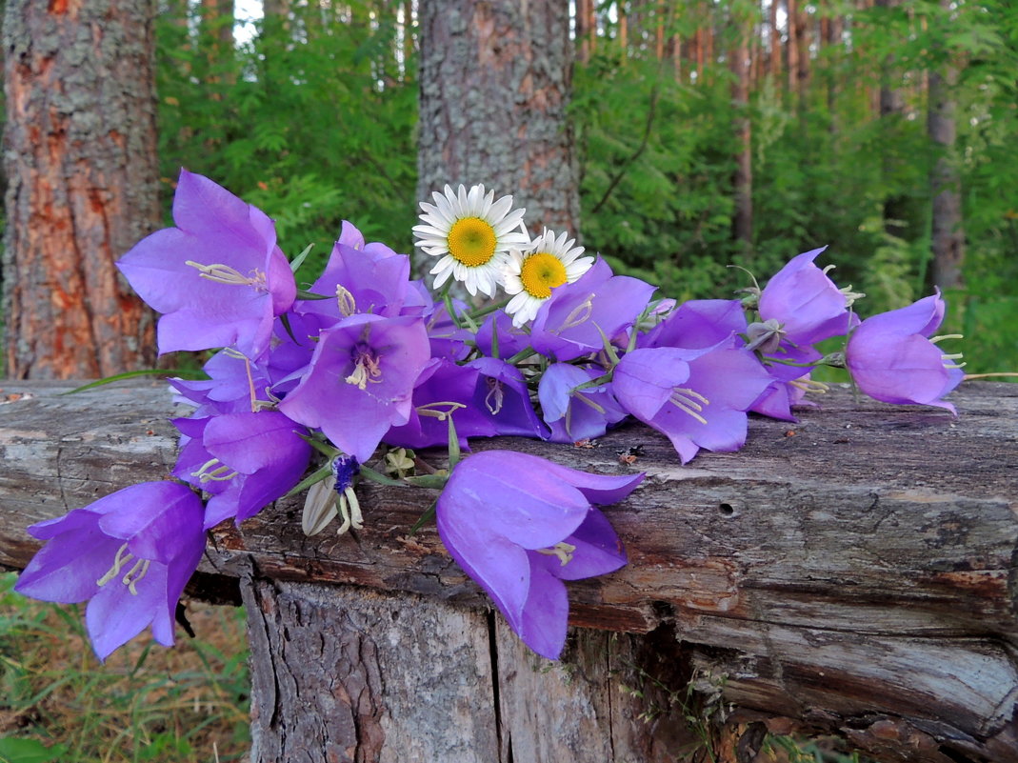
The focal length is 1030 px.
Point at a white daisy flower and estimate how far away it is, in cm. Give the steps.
Pixel: (469, 236)
Edge pixels: (422, 202), (504, 264)
Apparent size = sqrt((504 - 422)^2 + (264 - 202)^2) = 103 px
Actual size ≈ 3.7 cm
Depth = focal length * actual size / apparent size = 1030 * 3.7 / 103 = 37.0 cm
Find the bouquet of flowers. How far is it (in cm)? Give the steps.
Pixel: (444, 392)
Edge pixels: (30, 528), (935, 328)
Apparent size = sqrt((935 - 30)^2 + (528 - 328)^2) = 927 px
Actual size ≈ 29.2 cm
Depth = focal length * actual size / apparent size = 1030 * 29.2 / 927 = 32.4 cm
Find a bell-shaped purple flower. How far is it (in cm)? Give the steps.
Pixel: (530, 536)
Edge pixels: (484, 452), (561, 652)
Apparent size = sqrt((561 - 484)^2 + (652 - 452)^2) = 214 px
Actual size ≈ 6.0 cm
Depth = focal length * actual size / apparent size = 1030 * 6.0 / 214 = 28.9 cm
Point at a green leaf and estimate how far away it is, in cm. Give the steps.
Pixel: (139, 372)
Edge pixels: (60, 393), (207, 374)
Apparent size = sqrt((207 - 60)^2 + (393 - 374)^2) = 148 px
Actual size ≈ 6.2 cm
Depth = focal length * actual size / apparent size = 1030 * 6.2 / 148 = 43.1 cm
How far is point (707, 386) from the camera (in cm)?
33.9
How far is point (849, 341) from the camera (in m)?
0.352
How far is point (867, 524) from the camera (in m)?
0.287
